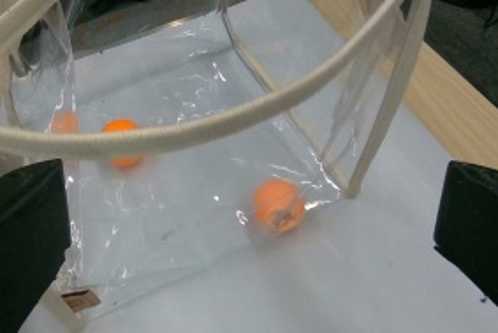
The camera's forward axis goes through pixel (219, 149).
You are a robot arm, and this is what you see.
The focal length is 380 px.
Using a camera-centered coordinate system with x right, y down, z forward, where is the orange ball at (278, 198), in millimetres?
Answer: (51, 42, 326)
